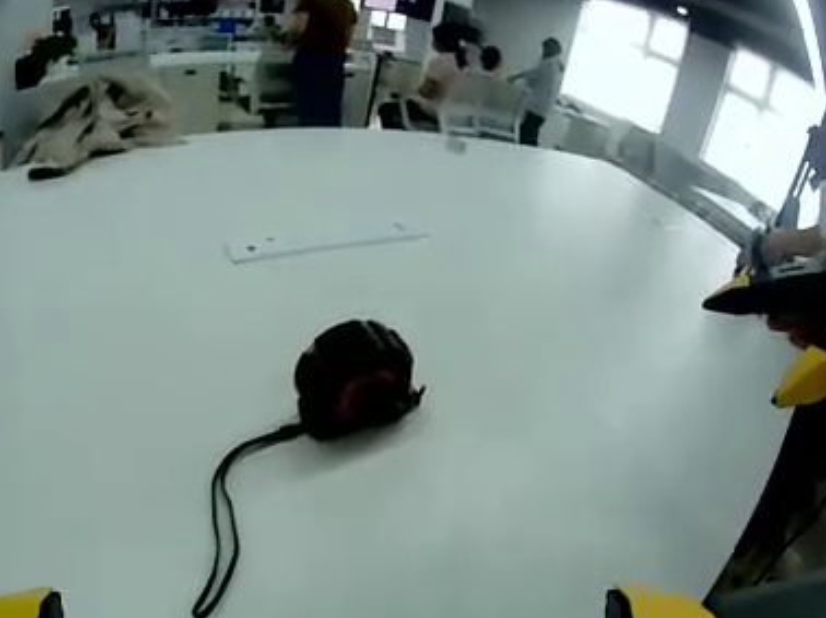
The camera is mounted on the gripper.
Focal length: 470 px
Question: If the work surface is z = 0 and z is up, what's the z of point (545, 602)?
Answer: About 0.0 centimeters

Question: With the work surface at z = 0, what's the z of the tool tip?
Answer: About 16.3 centimeters

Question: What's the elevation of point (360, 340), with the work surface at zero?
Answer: About 8.4 centimeters

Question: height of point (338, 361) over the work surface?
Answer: About 7.4 centimeters

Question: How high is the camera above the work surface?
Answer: About 28.2 centimeters

